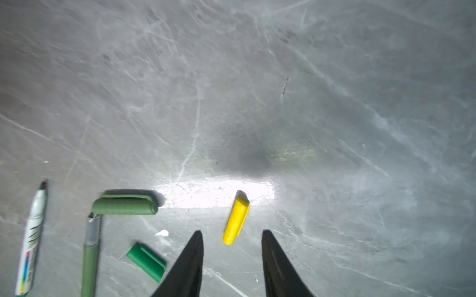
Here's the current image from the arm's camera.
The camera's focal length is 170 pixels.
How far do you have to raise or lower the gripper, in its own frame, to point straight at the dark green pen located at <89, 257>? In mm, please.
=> The up/down move of the end effector in its own frame that lines it up with the dark green pen located at <89, 257> is 80 millimeters down.
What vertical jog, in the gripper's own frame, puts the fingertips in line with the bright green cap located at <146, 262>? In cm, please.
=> It's 8.2 centimeters down.
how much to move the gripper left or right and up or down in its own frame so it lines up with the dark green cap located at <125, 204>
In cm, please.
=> The sideways and vertical offset from the gripper's axis to the dark green cap located at <125, 204> is 9.9 centimeters to the left and 2.6 centimeters down.
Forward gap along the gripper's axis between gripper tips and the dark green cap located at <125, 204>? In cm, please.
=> That'd be 5.0 centimeters.
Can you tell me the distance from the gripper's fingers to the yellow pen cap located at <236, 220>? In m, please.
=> Approximately 0.056 meters.
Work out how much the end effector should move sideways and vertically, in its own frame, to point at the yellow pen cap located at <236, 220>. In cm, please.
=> You'd move 0.3 centimeters to the right and 3.6 centimeters down.
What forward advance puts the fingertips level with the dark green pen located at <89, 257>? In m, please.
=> Around 0.037 meters forward.
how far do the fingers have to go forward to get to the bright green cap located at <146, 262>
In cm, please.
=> Close to 3.5 centimeters.
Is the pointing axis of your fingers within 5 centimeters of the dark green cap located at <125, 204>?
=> no
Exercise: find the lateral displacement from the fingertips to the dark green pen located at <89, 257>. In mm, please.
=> Should be 143 millimeters to the left.
